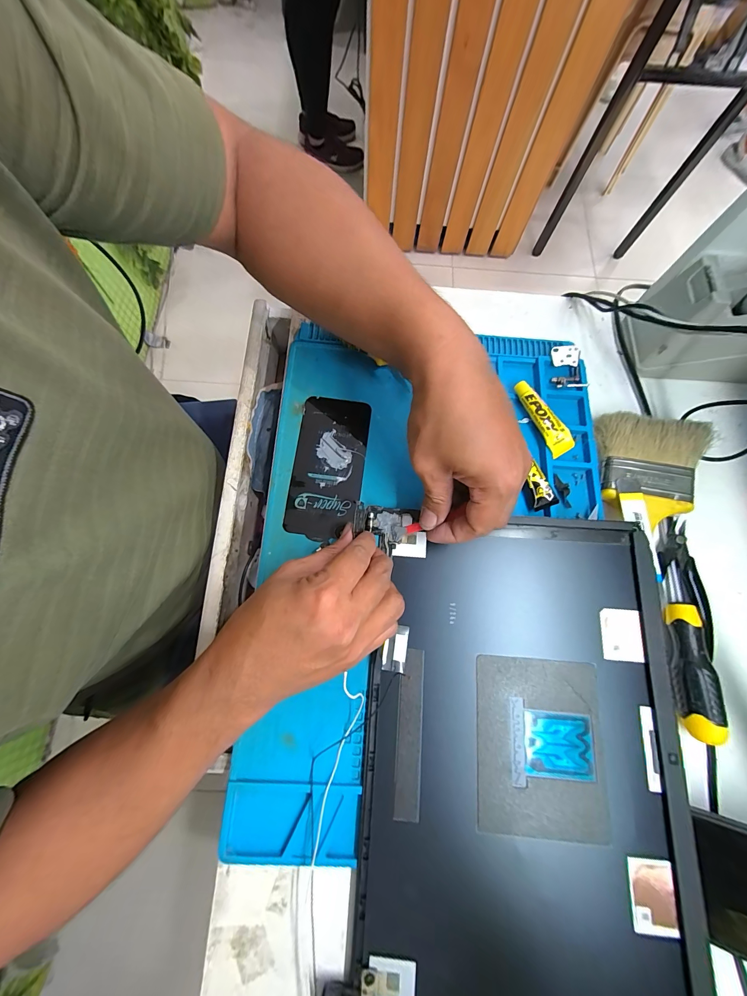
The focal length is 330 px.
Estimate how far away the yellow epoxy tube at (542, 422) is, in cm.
32.6
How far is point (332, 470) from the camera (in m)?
0.320
